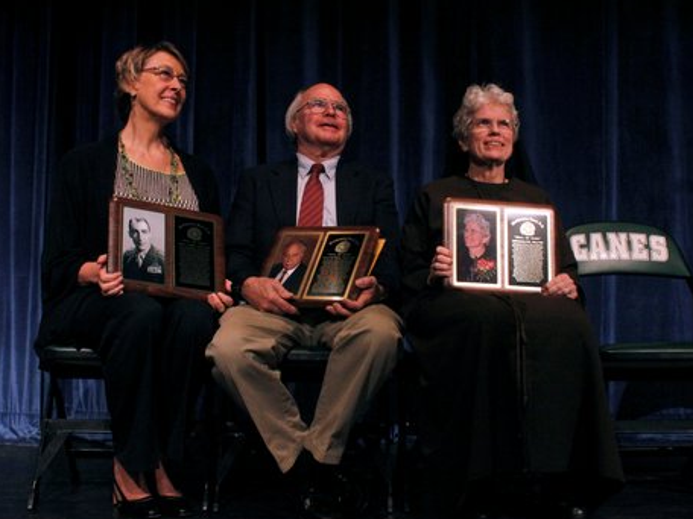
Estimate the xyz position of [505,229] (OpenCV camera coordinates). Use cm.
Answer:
(52, -10, 274)

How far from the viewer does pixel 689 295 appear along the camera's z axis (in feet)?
13.4

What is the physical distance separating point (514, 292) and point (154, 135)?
58.0 inches

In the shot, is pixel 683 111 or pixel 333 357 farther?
pixel 683 111

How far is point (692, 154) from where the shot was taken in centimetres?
408

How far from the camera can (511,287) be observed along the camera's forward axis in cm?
270

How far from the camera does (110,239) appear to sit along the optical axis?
2.63m

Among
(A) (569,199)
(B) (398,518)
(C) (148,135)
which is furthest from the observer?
(A) (569,199)

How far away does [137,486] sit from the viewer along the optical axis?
2.55 m

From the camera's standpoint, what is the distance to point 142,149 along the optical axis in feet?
10.3

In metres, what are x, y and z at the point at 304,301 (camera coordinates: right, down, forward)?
(-0.14, 0.14, 2.80)

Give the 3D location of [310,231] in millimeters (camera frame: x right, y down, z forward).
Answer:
(-121, -95, 2831)

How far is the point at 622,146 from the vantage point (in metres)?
4.10

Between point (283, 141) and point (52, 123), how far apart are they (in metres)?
1.23

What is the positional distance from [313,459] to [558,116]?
7.74 feet

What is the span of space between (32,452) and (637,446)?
2791 mm

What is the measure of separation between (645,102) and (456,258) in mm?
1947

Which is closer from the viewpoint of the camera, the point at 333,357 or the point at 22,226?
the point at 333,357

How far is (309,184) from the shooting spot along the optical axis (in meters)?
3.24

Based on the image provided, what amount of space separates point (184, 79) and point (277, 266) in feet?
2.84

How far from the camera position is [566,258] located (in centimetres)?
307

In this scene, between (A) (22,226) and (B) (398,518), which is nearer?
(B) (398,518)

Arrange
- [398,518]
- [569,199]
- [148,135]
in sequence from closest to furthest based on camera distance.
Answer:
[398,518], [148,135], [569,199]
